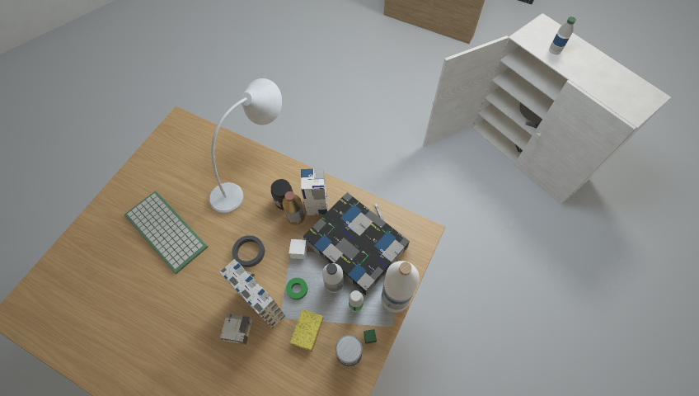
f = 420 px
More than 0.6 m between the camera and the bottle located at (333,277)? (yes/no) Yes
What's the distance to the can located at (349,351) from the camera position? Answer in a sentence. Measured from the camera, the can located at (349,351) is 1.14 m away.
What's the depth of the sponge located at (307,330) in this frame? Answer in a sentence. From the viewpoint of this photo, the sponge located at (307,330) is 1.24 m away.
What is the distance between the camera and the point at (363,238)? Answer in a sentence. The depth of the point at (363,238) is 1.34 m.
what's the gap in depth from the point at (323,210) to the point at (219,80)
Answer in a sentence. Relative to the camera, the point at (219,80) is deeper than the point at (323,210) by 1.23 m.
